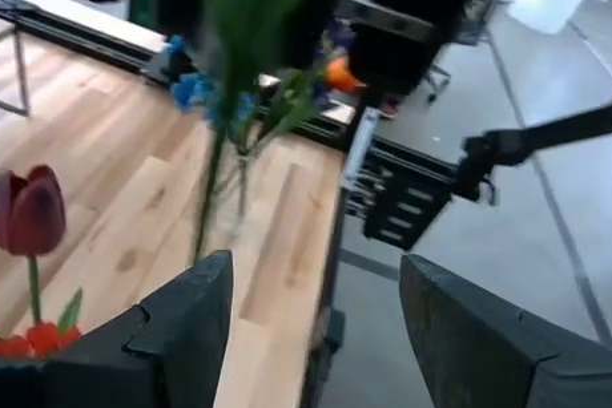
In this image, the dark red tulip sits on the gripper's left.
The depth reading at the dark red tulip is 8.2 inches.
